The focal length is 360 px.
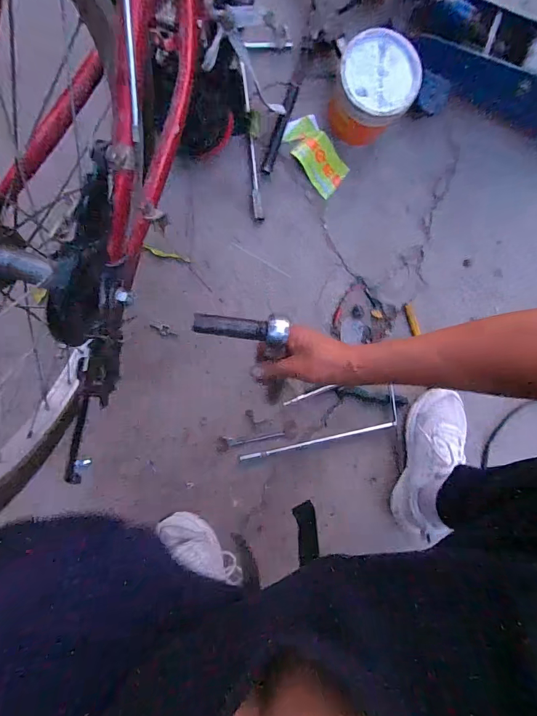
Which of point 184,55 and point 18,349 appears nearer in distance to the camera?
point 18,349

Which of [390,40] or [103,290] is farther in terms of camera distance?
[390,40]

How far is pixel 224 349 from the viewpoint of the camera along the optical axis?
0.639 metres

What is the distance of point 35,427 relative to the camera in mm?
393

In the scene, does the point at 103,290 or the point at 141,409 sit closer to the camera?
the point at 103,290

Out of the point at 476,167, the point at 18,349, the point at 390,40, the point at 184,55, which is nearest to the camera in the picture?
the point at 18,349

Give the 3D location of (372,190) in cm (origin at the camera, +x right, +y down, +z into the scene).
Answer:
(18.8, -30.3, 65.1)

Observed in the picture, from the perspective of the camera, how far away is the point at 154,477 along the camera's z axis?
2.045 ft

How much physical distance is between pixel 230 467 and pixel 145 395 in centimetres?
20.3

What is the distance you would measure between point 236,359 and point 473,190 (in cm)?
54.3

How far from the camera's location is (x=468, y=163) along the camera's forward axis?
25.78 inches

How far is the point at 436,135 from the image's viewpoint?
2.072 feet

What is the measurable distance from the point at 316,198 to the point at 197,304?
283mm

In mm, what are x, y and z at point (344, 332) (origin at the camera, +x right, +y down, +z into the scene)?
(141, -47, 670)

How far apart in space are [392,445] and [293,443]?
7.39 inches

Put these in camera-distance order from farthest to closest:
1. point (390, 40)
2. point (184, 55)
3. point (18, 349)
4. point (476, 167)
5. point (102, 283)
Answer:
point (476, 167), point (390, 40), point (184, 55), point (18, 349), point (102, 283)

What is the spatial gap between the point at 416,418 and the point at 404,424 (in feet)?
0.098

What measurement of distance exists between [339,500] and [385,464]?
111mm

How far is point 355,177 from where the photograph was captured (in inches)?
25.34

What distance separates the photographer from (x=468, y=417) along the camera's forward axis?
0.699 m

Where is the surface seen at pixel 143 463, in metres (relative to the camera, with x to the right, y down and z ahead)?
(-0.214, 0.179, 0.617)

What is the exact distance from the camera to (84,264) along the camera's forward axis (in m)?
0.270

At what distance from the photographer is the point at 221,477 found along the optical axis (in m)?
0.661
